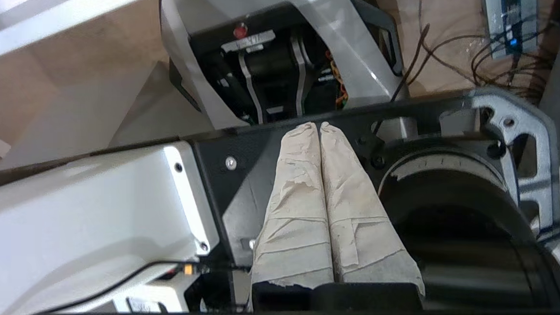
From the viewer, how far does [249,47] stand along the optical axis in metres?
0.693

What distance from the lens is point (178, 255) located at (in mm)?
339

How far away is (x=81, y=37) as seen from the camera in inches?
42.65

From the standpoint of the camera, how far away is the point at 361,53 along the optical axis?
642mm

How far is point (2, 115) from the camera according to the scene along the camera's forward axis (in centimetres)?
161.1

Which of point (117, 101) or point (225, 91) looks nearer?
point (225, 91)

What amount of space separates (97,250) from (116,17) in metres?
0.951

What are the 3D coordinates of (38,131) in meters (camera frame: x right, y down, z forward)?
(-0.881, -0.097, 1.154)

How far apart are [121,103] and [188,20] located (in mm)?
514

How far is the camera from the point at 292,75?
0.768m

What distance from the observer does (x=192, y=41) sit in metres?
0.695

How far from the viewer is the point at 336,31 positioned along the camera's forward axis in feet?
1.983

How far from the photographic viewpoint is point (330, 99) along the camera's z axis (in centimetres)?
80.9

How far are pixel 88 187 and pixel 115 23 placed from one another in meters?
0.942

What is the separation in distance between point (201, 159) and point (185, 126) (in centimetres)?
85.0

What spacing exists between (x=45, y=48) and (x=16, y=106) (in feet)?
1.818

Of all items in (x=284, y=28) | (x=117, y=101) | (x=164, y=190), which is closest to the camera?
(x=164, y=190)

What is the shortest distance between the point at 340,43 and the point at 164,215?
0.484m

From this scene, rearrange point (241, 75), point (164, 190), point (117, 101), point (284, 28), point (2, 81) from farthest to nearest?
point (2, 81) > point (117, 101) > point (241, 75) > point (284, 28) > point (164, 190)

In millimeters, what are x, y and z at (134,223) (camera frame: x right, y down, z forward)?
(-139, 63, 301)

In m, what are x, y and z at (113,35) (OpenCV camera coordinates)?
(-0.557, -0.411, 1.046)

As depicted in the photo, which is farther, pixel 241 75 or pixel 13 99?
pixel 13 99

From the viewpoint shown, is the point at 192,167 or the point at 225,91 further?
the point at 225,91
